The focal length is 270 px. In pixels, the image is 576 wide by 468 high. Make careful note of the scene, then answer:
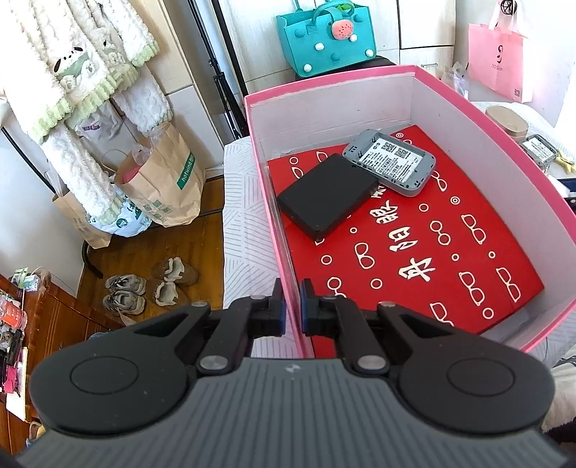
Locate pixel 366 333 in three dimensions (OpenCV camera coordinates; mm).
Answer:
(22, 33, 72)

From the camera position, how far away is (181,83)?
92.6 centimetres

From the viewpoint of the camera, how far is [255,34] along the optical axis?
0.765m

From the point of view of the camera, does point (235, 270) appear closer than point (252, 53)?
Yes

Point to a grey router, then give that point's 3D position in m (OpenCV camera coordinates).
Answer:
[391, 162], at (0.108, -0.065, 0.271)

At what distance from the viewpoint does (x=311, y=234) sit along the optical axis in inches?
9.49

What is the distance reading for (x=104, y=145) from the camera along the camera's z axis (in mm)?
1001

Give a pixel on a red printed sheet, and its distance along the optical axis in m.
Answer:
(432, 252), 0.210 m

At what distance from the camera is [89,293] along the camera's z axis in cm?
104.4

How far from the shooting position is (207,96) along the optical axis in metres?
1.074

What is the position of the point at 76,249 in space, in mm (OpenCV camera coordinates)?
(-1069, 137, 1015)

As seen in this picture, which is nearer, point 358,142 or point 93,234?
point 358,142

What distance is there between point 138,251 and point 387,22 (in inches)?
60.69

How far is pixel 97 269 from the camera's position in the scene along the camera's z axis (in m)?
1.128

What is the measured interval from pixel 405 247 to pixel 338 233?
2.50 inches

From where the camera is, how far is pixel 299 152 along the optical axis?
320 mm

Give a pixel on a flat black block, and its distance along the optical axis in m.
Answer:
(326,196), 0.254 m

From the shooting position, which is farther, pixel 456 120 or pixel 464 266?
pixel 456 120

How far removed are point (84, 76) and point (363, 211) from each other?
0.733 meters

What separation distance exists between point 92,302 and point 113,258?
0.904ft
